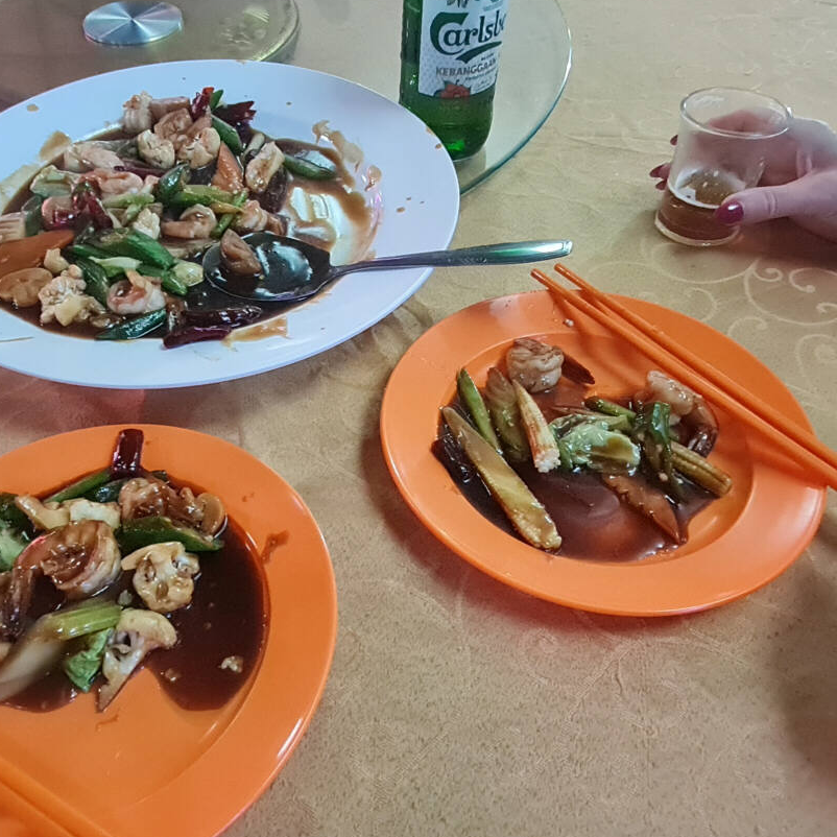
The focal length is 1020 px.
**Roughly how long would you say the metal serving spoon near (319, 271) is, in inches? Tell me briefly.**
The actual length of the metal serving spoon near (319, 271) is close to 8.0 inches.

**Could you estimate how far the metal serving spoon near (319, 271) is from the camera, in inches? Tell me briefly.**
The camera is separated from the metal serving spoon near (319, 271) by 22.1 inches.

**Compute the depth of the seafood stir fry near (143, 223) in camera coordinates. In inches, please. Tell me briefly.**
The depth of the seafood stir fry near (143, 223) is 23.1 inches.

